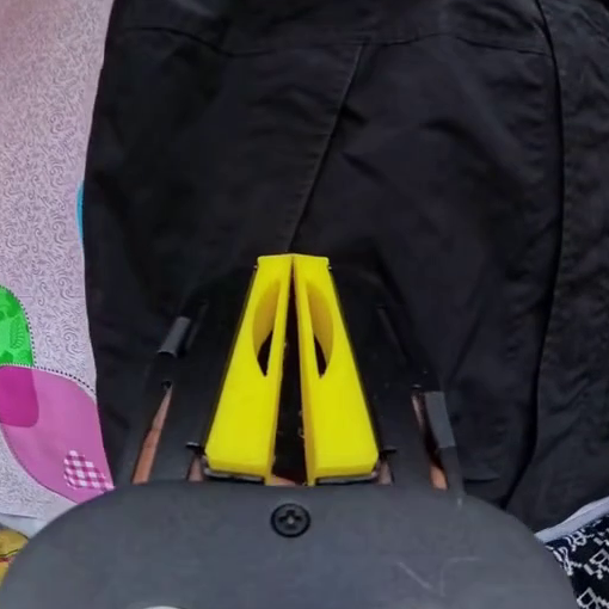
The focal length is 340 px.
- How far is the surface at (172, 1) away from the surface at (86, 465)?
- It comes to 30.9 cm.
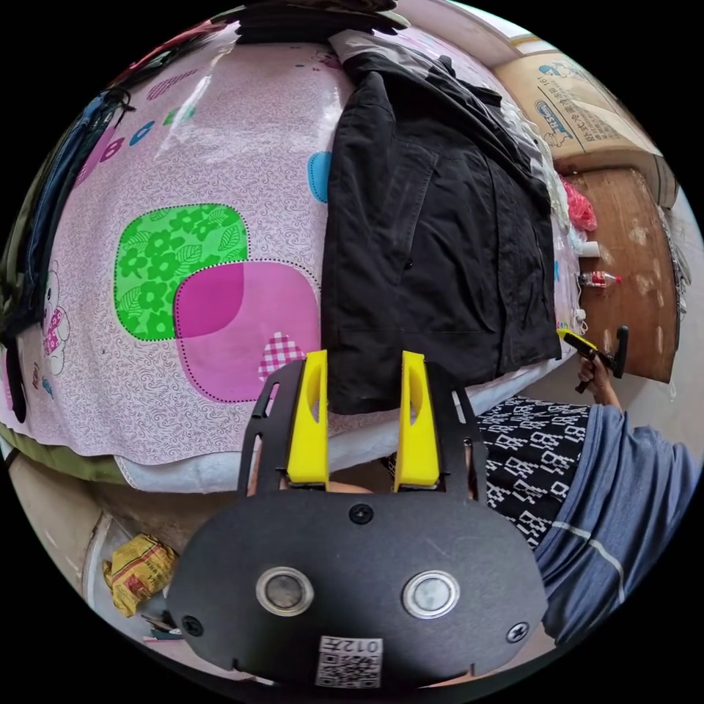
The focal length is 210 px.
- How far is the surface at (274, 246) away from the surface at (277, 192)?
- It comes to 6.0 cm.
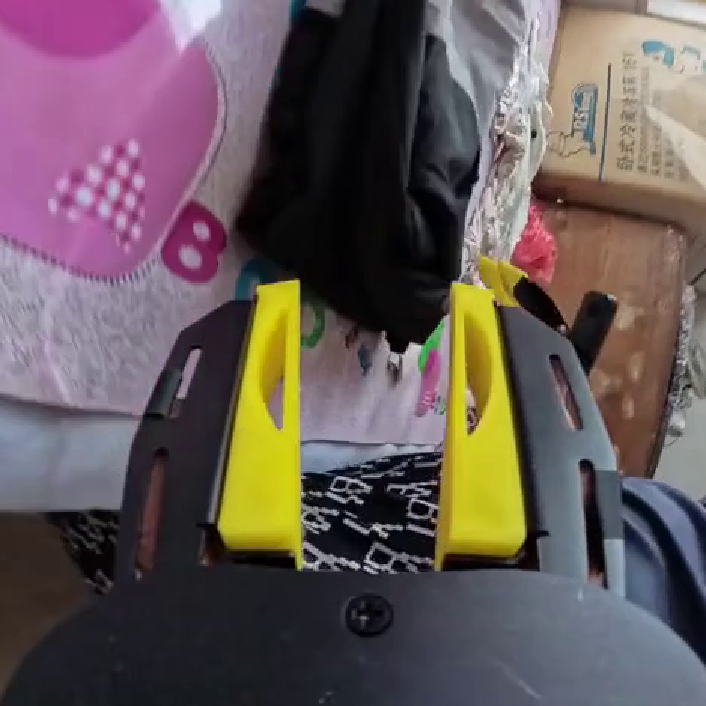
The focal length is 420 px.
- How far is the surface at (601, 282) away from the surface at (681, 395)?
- It comes to 50.0 cm.
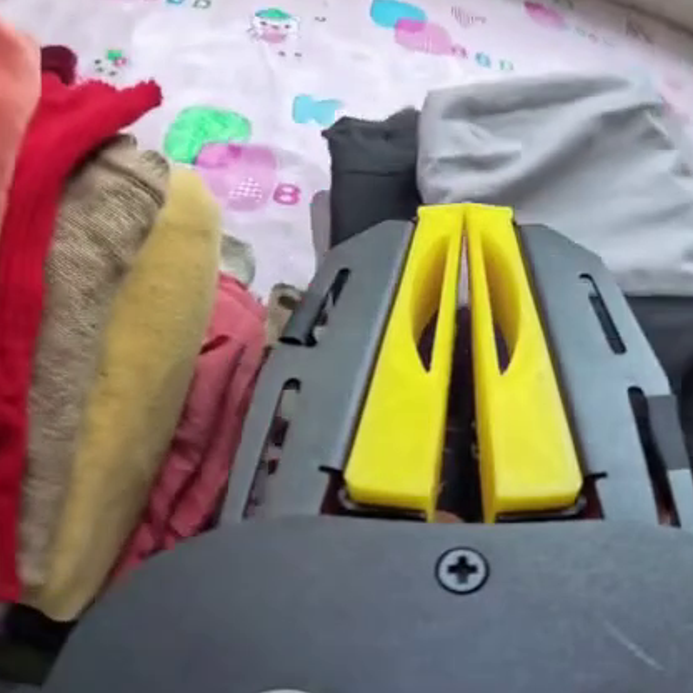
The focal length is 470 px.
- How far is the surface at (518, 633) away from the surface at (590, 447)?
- It comes to 3.2 cm.
